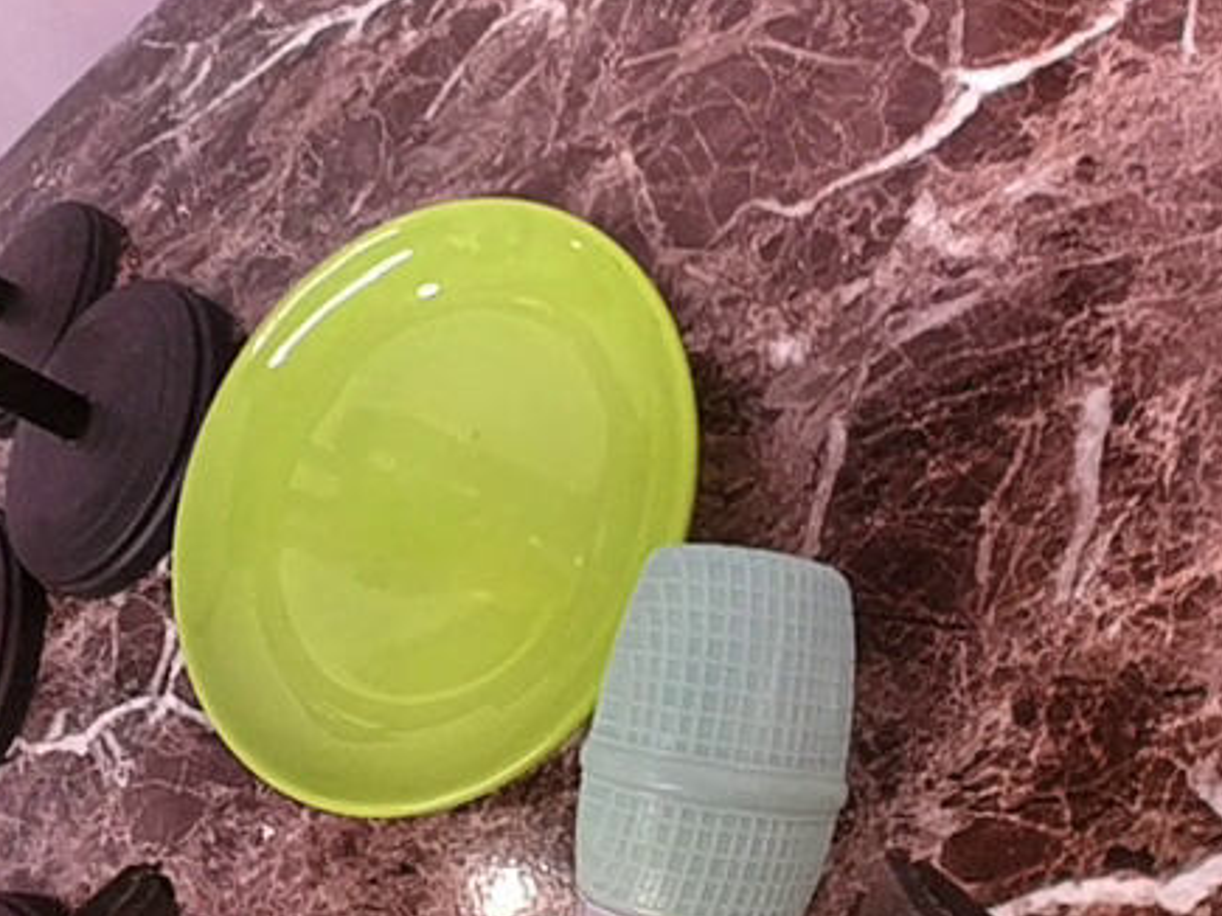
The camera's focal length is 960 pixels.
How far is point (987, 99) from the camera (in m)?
0.192
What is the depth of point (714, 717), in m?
0.138
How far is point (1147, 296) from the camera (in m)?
0.160
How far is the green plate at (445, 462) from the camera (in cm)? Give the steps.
Real size ≈ 14.6 cm
Edges: (282, 787), (577, 222)
Apparent size = sqrt((577 - 282)^2 + (787 - 222)^2) = 637 px
Distance from the camera = focal length * real size / apparent size = 960 * 14.6 / 637 = 22.0 cm
